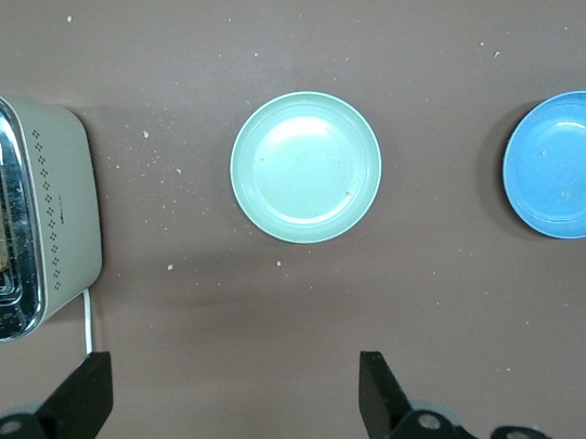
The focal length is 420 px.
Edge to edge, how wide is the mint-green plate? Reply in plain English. Maybe 201 mm.
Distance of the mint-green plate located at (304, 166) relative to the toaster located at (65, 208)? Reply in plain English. approx 300 mm
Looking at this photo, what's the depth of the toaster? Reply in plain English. 464 mm, roughly.
